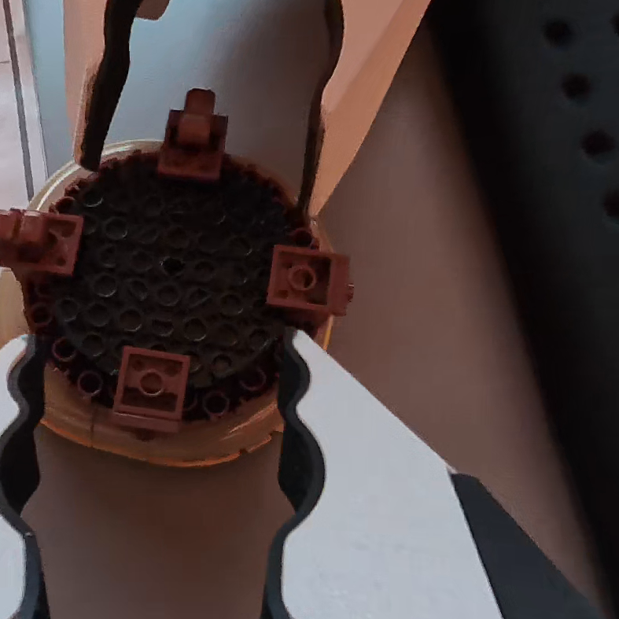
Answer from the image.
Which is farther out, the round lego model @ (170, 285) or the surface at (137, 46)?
the surface at (137, 46)
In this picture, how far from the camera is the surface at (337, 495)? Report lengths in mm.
approximately 89 mm
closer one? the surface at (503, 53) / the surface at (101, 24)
the surface at (101, 24)
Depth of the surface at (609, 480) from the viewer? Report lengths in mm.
approximately 197 mm
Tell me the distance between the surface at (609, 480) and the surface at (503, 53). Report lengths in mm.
approximately 140 mm
